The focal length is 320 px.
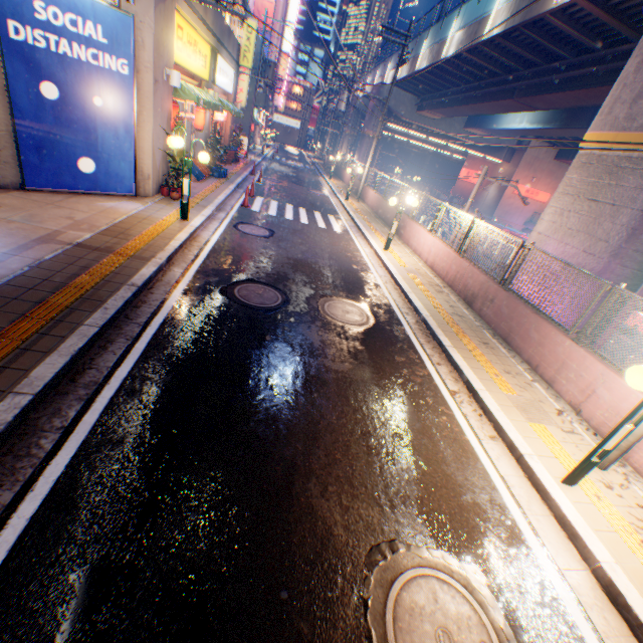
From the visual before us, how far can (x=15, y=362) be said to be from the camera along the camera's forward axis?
12.2 feet

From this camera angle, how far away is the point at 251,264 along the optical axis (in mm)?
8602

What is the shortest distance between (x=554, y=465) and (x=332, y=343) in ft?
12.9

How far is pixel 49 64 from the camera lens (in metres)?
7.37

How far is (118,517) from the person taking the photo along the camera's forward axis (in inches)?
113

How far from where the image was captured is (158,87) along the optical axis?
953cm

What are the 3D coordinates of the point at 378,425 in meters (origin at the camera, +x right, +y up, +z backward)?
(0.83, -1.52, -4.70)

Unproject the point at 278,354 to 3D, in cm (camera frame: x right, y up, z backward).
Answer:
(-74, -56, -554)

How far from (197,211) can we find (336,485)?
994 cm

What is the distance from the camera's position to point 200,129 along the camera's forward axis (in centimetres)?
1477

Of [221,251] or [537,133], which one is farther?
[537,133]

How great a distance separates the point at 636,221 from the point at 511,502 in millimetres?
7107

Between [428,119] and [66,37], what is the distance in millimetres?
33713

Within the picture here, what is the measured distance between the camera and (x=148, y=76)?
29.6ft

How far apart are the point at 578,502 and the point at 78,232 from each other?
33.0 feet

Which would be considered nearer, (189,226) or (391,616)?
(391,616)

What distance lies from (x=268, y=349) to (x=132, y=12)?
9481 mm

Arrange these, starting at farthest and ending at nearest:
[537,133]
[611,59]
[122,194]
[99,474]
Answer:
[537,133] → [611,59] → [122,194] → [99,474]

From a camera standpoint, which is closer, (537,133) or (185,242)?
(185,242)

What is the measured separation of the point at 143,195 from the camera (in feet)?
34.2

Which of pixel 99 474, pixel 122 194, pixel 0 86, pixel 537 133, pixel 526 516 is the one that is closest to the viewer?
pixel 99 474

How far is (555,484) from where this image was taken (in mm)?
4324

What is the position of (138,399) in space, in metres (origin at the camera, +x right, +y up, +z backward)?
(-2.27, -0.97, -3.99)
